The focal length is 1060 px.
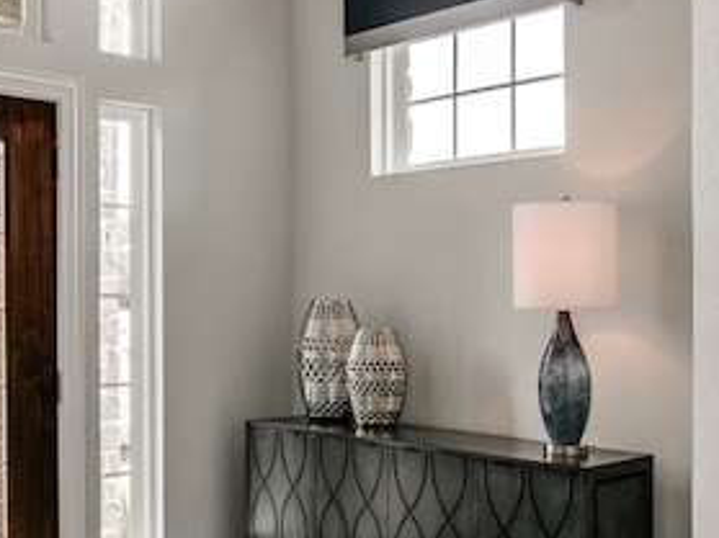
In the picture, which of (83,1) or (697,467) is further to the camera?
(83,1)

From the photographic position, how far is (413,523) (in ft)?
10.5

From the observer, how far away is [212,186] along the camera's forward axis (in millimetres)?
3982

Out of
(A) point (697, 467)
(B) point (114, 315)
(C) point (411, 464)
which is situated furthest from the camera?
(B) point (114, 315)

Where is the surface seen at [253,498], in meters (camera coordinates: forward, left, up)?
(3.80, 0.39, -0.83)

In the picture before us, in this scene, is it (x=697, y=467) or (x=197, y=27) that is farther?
(x=197, y=27)

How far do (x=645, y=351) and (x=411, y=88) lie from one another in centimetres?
136

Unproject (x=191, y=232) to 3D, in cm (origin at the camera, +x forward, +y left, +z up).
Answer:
(390, 63, 13)

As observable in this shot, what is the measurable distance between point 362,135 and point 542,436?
1323 millimetres

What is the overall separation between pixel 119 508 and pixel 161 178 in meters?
1.21

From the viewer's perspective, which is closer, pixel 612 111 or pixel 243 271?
pixel 612 111

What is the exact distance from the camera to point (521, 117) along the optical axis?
356 centimetres

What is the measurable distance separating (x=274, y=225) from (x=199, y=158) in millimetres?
436

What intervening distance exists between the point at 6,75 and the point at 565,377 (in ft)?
6.55

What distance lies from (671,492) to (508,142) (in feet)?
4.09

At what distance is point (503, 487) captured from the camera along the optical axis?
296 centimetres

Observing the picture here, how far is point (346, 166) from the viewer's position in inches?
159

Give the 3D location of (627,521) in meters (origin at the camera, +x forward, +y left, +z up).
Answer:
(2.94, -0.73, -0.69)

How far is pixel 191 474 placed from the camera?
389 centimetres

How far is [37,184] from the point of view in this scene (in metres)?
3.47

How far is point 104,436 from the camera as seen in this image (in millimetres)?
3752

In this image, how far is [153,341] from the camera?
3.82 meters

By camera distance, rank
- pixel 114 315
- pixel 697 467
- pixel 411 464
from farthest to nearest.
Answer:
1. pixel 114 315
2. pixel 411 464
3. pixel 697 467
